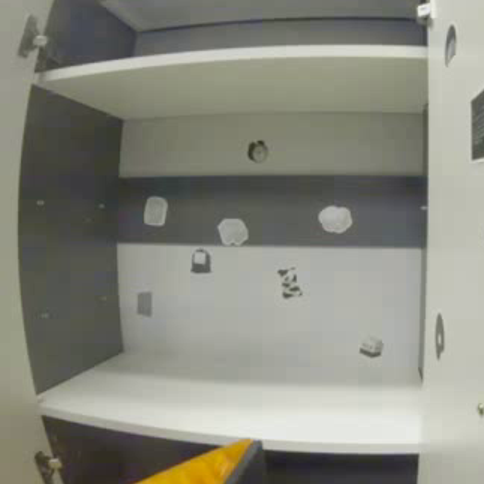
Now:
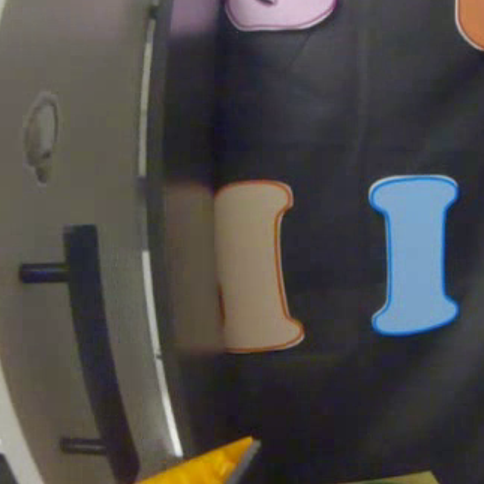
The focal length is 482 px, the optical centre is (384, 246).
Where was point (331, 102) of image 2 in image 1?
out of view
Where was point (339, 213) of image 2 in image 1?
out of view
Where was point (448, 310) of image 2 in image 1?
out of view
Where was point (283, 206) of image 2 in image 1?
out of view
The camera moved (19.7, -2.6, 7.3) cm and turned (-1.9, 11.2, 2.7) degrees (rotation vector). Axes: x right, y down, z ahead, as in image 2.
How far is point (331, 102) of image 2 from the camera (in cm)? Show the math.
Same point in image 1: out of view, so can't triangulate
Depth ≈ 82.0 cm
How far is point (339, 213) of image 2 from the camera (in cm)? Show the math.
Same point in image 1: out of view, so can't triangulate
Depth ≈ 85.1 cm
